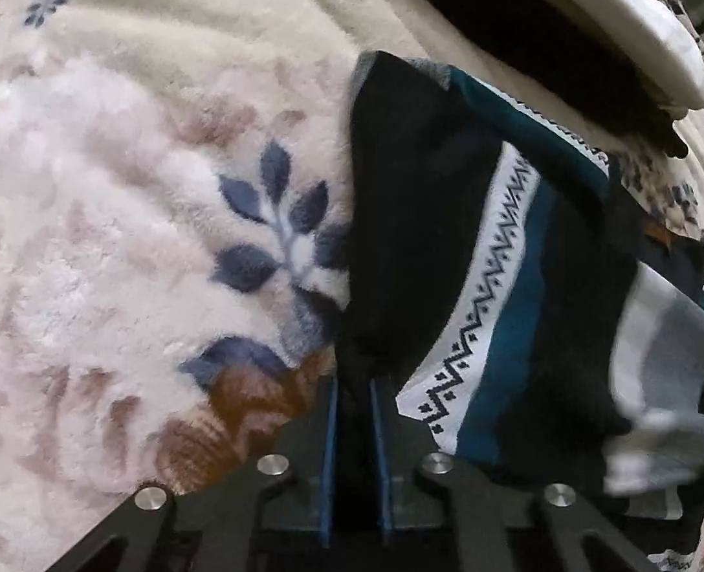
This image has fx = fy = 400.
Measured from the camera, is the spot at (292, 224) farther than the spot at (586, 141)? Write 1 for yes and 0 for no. 0
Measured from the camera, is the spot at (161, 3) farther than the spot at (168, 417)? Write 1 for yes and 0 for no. 1
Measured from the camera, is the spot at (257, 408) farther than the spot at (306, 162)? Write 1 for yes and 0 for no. 0
